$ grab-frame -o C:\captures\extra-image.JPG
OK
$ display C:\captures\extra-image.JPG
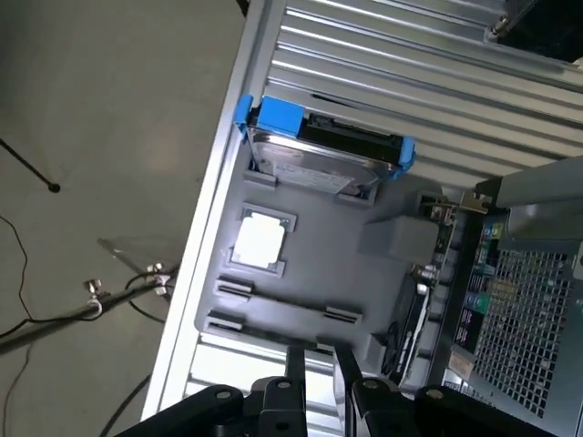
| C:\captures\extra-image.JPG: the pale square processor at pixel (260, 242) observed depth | 35.1 centimeters |
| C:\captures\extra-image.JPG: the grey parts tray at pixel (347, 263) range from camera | 36.7 centimeters |
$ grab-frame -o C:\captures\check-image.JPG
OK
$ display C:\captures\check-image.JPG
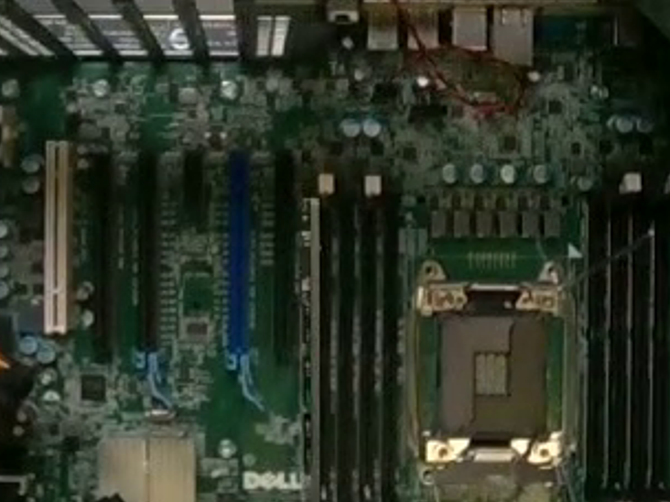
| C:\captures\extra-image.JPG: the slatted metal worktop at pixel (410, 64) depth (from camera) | 38.8 centimeters |
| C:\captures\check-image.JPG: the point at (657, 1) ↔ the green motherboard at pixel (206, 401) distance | 25.4 centimeters |
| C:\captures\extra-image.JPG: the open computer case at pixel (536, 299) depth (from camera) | 26.3 centimeters |
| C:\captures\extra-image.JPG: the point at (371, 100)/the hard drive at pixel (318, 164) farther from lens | the point at (371, 100) |
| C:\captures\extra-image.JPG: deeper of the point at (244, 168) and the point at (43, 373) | the point at (43, 373) |
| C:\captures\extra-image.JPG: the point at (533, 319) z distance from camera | 26.1 centimeters |
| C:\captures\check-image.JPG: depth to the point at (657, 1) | 34.3 centimeters |
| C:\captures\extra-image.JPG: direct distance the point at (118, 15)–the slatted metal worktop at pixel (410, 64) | 128.0 centimeters |
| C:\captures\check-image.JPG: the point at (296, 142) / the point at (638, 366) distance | 18.8 centimeters |
